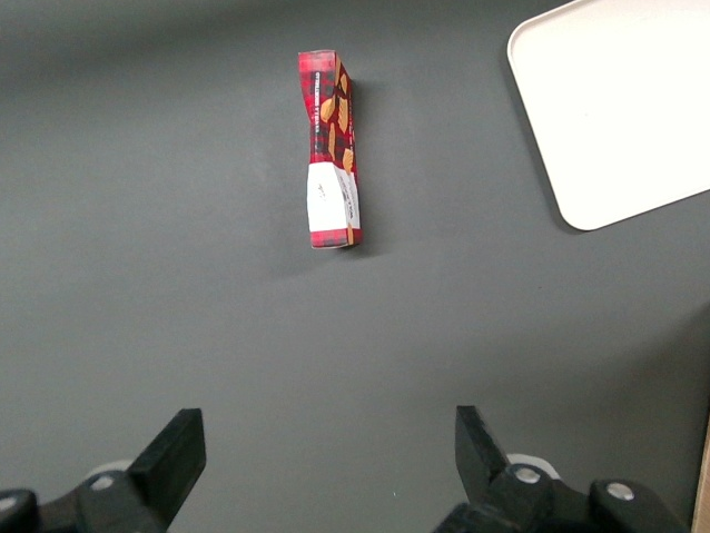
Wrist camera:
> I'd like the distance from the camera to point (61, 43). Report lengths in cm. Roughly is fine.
59 centimetres
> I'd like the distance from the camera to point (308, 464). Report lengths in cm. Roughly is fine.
61 centimetres
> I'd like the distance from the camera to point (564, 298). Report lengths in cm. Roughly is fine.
55 centimetres
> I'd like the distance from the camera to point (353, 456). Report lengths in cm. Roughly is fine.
60 centimetres
